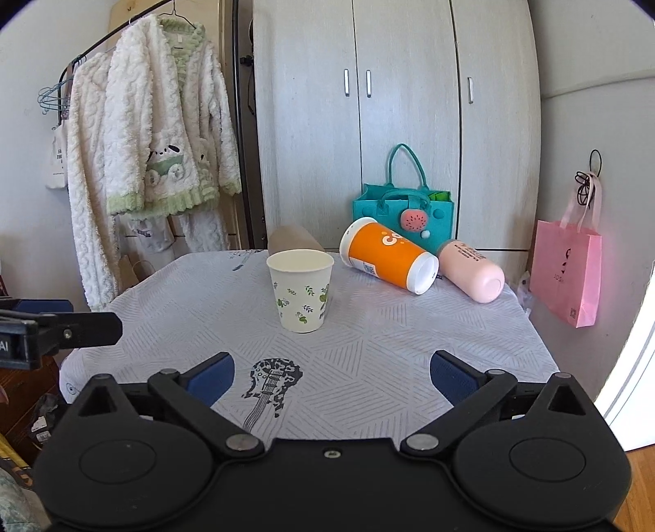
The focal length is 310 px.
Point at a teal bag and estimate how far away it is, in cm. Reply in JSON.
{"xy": [385, 207], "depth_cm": 82.8}
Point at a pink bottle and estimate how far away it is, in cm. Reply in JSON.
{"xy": [471, 272], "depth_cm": 37.8}
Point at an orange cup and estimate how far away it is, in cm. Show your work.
Position in the image: (371, 248)
Endpoints: (344, 235), (436, 273)
Span in pixels = √((436 − 344)² + (273 − 235)²) = 100 px
True span ≈ 15.0 cm
Depth = focal length × true span ÷ span in pixels = 310 × 15.0 ÷ 100 = 46.5 cm
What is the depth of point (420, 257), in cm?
39.3
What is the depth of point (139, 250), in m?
1.305
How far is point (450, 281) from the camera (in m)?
0.440
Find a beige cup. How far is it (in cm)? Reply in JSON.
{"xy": [301, 274], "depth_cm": 30.6}
